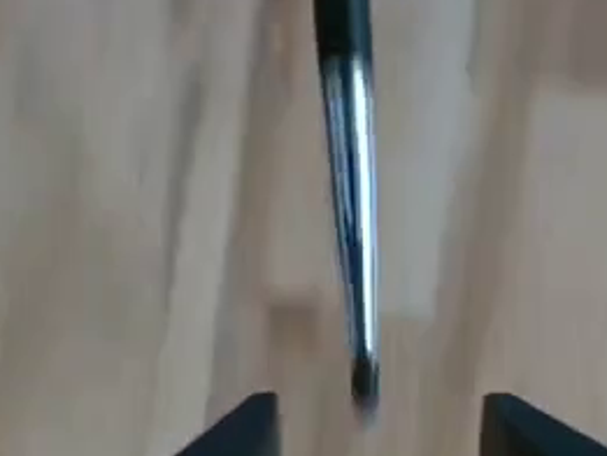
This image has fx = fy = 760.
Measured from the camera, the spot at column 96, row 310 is 164 millimeters away.
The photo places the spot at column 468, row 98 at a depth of 166 millimeters.
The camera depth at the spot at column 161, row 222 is 166 millimeters.
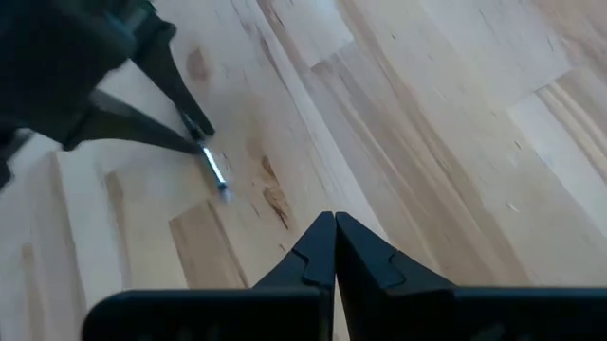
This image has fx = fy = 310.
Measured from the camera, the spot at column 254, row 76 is 219 millimeters away.
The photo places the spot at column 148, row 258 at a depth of 217 millimeters.
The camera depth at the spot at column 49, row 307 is 238 millimeters.
